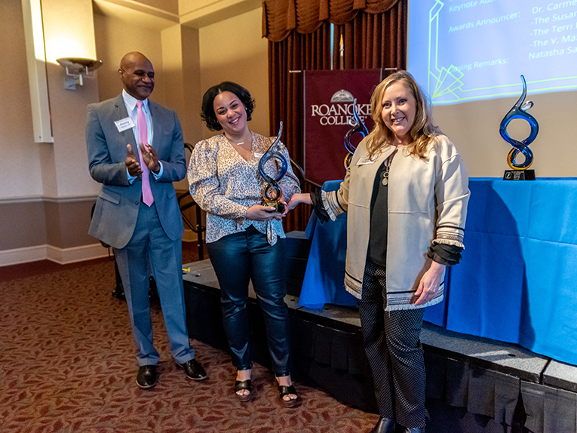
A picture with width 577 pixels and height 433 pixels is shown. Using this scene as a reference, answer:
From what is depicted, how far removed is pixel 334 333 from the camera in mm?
1783

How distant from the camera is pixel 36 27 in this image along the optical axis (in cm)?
395

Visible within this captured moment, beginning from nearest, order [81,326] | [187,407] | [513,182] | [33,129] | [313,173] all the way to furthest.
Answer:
[513,182] < [187,407] < [81,326] < [313,173] < [33,129]

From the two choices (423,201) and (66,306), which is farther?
(66,306)

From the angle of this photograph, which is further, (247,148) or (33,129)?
(33,129)

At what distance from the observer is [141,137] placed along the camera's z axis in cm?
188

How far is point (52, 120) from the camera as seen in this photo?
418 cm

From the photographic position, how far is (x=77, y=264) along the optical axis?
435 cm

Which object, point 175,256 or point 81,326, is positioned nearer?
point 175,256

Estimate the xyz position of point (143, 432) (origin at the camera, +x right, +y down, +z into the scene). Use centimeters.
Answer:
(-61, 90, 160)

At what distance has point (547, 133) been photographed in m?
2.75

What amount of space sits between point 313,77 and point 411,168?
2.30m

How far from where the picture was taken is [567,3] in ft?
7.98

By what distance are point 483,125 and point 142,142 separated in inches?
98.3

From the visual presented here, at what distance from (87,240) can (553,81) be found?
475 cm

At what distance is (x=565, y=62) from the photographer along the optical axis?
2495mm

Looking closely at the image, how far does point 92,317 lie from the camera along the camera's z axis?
111 inches

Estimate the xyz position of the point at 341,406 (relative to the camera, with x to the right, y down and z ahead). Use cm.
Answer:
(24, 87, 178)

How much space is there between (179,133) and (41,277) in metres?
2.84

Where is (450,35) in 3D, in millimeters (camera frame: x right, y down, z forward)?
(1226, -1374, 2963)

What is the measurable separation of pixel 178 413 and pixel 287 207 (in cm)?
105

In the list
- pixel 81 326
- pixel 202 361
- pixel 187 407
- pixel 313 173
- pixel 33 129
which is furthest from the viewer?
pixel 33 129

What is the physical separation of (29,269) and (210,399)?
338 centimetres
